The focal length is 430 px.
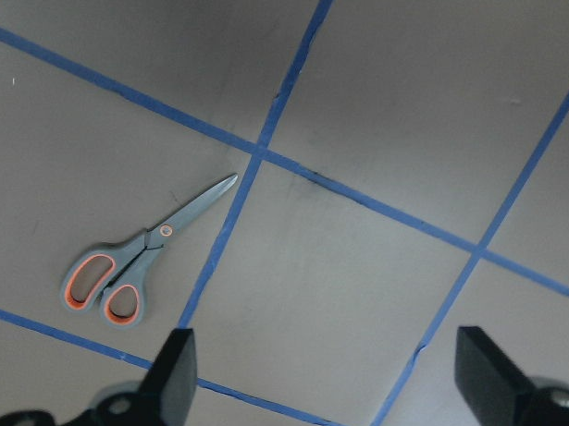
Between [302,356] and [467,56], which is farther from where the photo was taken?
[302,356]

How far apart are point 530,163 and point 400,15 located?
183 mm

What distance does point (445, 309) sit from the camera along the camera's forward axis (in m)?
0.434

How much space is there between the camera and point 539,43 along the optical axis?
1.209ft

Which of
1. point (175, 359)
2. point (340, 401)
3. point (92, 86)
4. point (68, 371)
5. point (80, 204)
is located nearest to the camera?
point (175, 359)

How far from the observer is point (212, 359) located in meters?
0.433

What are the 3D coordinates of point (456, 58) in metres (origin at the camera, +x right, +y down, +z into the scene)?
(0.148, -0.133, 0.368)

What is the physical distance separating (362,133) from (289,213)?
97 millimetres

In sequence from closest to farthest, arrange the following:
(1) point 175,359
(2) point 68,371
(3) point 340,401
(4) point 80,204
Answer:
(1) point 175,359
(4) point 80,204
(2) point 68,371
(3) point 340,401

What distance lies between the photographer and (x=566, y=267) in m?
0.431

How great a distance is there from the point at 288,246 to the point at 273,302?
2.35 inches

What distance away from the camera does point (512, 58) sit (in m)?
0.371

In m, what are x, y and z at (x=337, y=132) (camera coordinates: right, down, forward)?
(0.046, -0.071, 0.379)

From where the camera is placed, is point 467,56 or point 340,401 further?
point 340,401

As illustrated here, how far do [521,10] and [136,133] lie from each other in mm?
342

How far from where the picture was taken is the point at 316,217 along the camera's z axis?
15.74 inches

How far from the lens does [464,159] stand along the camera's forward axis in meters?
0.393

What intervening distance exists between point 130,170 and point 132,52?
0.319 ft

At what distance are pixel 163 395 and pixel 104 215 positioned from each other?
1.036 feet

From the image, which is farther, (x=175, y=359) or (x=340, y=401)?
(x=340, y=401)

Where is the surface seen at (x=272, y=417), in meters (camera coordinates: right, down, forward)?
(-0.013, 0.216, 0.457)

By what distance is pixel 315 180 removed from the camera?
0.390 meters

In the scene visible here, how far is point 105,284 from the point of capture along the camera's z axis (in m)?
0.395
